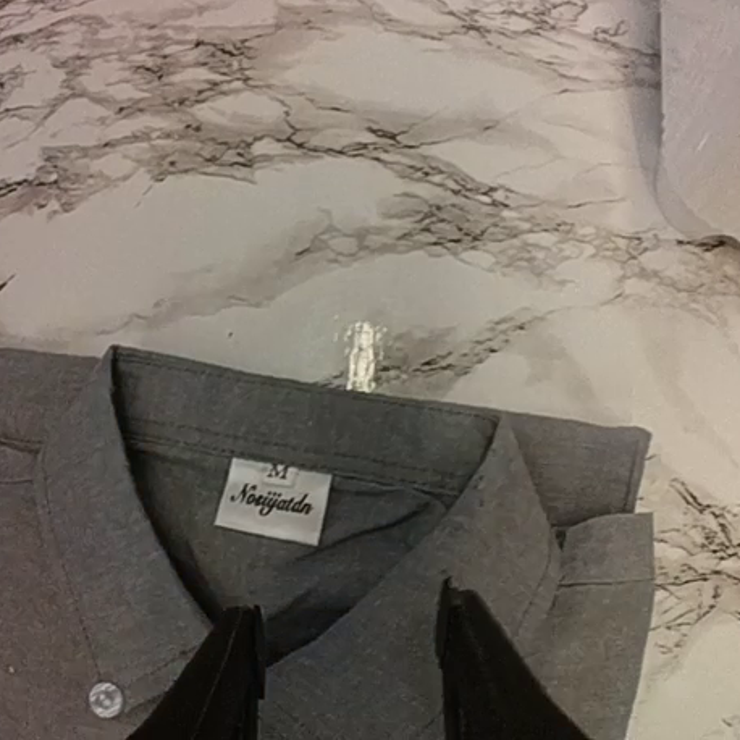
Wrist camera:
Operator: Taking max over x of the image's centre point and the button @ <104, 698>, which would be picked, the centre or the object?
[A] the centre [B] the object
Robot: A
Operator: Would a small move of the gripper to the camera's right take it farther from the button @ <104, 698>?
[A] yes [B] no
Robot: A
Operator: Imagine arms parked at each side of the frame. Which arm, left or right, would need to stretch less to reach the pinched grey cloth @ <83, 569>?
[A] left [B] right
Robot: A
